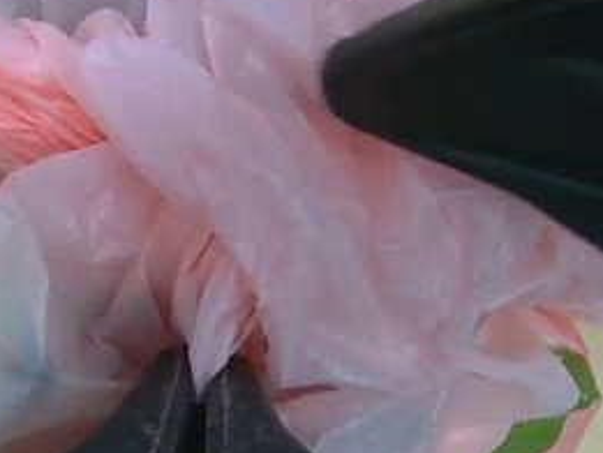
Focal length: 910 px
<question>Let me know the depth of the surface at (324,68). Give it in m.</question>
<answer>0.130 m.</answer>
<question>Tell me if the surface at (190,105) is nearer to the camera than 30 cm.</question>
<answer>Yes.</answer>
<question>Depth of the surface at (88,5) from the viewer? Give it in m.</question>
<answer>0.150 m.</answer>
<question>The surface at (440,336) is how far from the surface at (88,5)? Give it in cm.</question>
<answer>7.9 cm.</answer>
